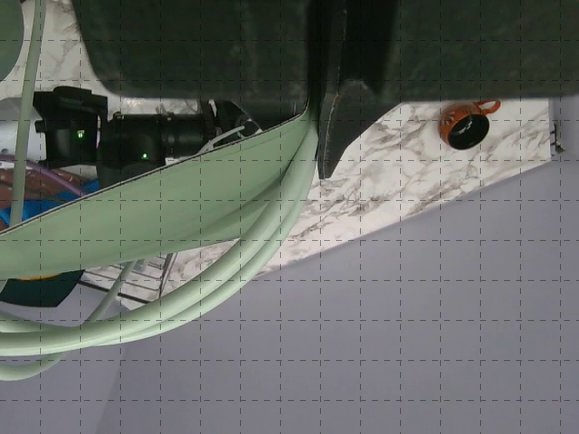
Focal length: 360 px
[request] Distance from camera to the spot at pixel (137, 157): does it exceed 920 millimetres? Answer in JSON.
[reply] {"estimate": false}
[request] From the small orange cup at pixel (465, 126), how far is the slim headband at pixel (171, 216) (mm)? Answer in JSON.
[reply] {"estimate_mm": 693}
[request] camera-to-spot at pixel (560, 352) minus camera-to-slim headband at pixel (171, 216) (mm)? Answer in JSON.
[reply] {"estimate_mm": 409}
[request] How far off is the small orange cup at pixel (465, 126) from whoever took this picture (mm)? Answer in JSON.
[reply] {"estimate_mm": 661}
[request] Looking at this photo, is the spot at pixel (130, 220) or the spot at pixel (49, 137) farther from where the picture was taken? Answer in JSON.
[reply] {"estimate": "spot at pixel (49, 137)"}
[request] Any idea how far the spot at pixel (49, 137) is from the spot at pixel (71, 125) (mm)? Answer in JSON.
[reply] {"estimate_mm": 25}
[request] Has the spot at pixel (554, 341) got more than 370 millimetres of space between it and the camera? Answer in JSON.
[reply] {"estimate": true}
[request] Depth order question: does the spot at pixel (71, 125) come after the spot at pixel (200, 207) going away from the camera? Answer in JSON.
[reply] {"estimate": true}
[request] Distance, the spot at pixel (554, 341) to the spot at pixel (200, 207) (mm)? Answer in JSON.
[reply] {"estimate_mm": 626}
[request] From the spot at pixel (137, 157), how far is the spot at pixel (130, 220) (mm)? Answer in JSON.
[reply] {"estimate_mm": 320}
